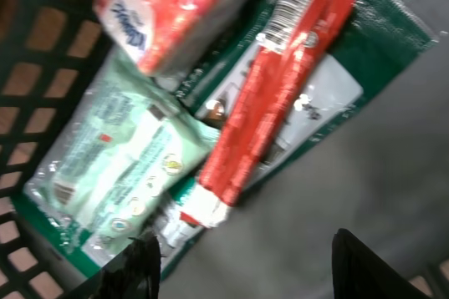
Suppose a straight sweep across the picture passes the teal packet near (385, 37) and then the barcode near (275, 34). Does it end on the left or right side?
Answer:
left
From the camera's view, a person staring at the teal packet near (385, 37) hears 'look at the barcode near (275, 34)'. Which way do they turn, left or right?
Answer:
left
